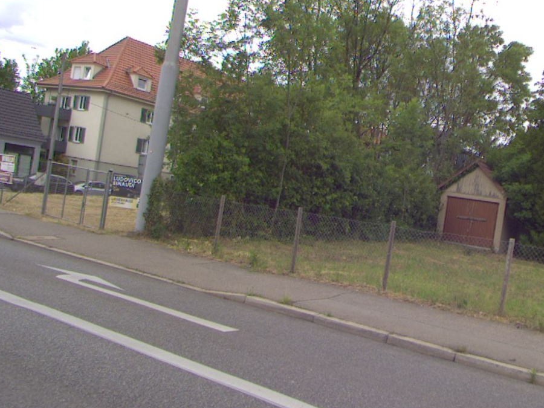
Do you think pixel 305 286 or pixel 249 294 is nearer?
pixel 249 294

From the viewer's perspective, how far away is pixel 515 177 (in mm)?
24294

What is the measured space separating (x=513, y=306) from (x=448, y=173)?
60.5ft

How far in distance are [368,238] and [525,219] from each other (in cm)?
779

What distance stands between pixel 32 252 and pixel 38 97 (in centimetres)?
6156

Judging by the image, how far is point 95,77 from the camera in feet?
196

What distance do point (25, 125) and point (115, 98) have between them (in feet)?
26.0

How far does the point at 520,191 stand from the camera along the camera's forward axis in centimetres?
2380

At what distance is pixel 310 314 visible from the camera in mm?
8428

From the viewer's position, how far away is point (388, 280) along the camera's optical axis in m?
10.7

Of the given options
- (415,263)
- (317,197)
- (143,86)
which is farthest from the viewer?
(143,86)

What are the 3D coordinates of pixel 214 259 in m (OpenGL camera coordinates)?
(-1.18, -1.17, -13.39)

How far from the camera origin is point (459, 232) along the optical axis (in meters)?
25.8

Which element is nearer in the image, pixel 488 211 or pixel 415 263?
pixel 415 263

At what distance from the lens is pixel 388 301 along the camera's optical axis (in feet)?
33.1

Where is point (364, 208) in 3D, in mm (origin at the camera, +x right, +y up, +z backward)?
(3199, -152, -20475)

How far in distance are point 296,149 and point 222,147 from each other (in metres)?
2.20

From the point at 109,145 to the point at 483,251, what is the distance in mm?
41574

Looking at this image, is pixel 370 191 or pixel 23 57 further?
pixel 23 57

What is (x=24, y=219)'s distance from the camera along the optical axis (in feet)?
58.2

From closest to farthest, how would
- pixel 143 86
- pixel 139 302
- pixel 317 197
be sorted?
pixel 139 302 → pixel 317 197 → pixel 143 86

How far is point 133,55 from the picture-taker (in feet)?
206

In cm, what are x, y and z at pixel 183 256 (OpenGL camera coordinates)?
(-186, -110, -1353)
